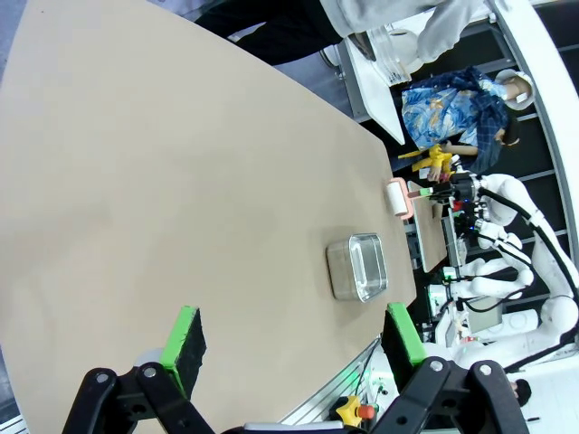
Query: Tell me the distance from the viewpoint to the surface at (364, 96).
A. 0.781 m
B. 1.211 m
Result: B
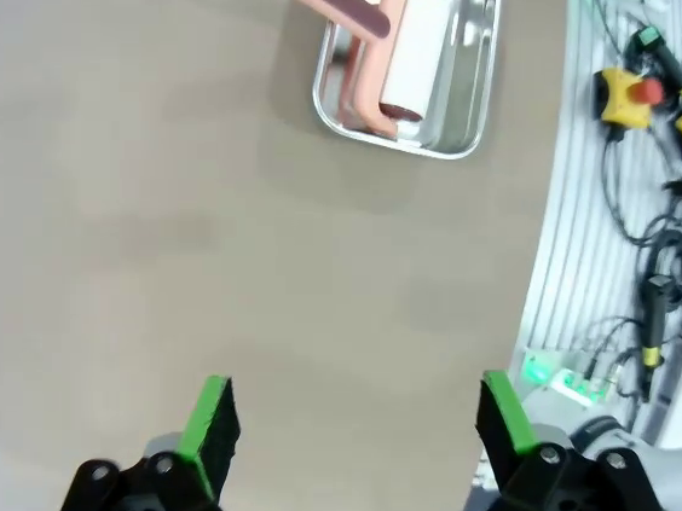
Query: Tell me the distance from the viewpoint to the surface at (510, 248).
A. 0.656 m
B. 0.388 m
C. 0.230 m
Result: B
